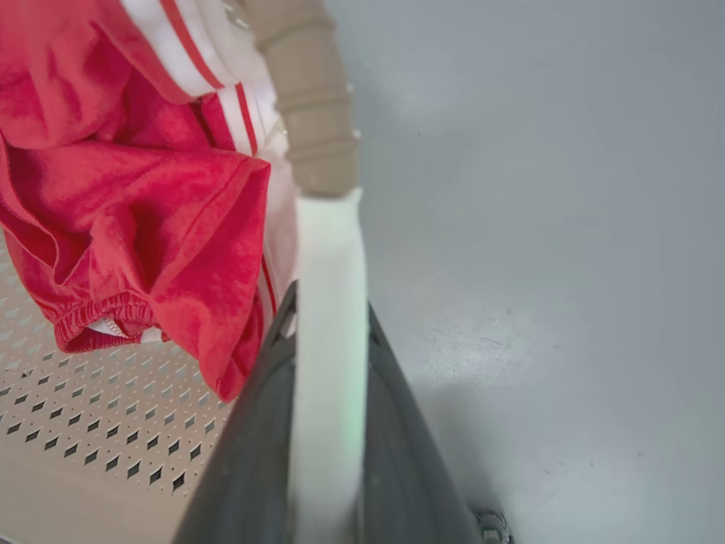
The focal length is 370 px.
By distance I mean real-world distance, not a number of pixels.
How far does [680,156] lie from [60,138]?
351mm

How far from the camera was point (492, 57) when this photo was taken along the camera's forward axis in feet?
0.824

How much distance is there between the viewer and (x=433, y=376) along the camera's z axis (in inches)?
12.72

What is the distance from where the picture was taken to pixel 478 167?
272 mm

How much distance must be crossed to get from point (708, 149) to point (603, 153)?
6.2 cm

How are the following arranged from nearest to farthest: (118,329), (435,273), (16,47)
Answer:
(16,47) → (118,329) → (435,273)

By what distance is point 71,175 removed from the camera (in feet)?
0.497

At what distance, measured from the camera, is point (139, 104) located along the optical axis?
0.149m

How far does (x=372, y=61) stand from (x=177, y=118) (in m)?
0.159

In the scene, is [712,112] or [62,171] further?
[712,112]

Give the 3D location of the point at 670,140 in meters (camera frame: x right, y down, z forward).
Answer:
(0.196, -0.084, 0.253)

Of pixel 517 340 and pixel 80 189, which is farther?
pixel 517 340

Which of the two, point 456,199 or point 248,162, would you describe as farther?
point 456,199

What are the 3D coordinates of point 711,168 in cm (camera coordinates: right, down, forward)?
(22.3, -6.6, 25.5)

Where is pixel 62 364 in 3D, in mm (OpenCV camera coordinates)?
(-190, 59, 211)

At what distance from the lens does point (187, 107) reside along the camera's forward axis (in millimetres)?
152

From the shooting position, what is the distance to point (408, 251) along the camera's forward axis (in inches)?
11.61

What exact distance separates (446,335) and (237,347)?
187mm

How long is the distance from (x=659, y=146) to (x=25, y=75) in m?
0.353

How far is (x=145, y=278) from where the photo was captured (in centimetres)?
16.0

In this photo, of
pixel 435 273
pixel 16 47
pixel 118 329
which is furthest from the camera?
pixel 435 273

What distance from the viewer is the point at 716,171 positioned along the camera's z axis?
0.255 meters

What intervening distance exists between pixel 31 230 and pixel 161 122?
0.089 metres
